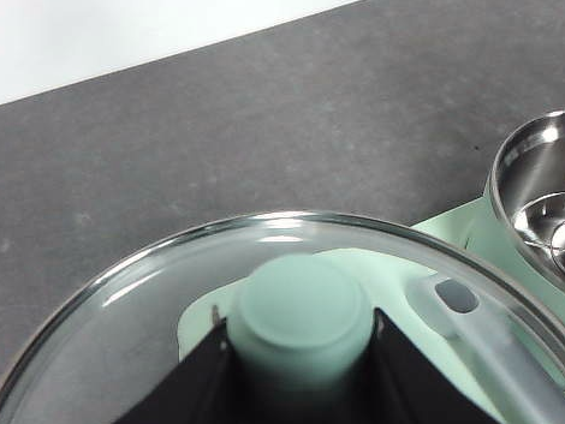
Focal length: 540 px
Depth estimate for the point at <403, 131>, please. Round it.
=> 55 cm
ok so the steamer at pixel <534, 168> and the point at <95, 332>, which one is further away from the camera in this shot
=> the steamer at pixel <534, 168>
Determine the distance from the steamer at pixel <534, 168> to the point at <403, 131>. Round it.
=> 22 cm
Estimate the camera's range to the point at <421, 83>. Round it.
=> 59 cm
